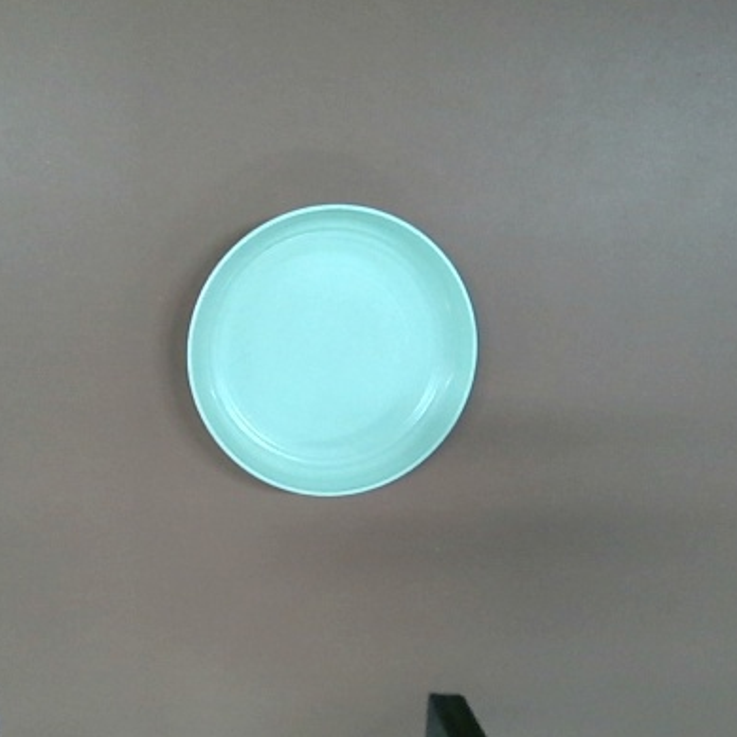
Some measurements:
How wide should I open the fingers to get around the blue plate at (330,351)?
Best guess: 19.8 centimeters.

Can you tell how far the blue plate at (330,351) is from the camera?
Depth: 51.7 centimeters.

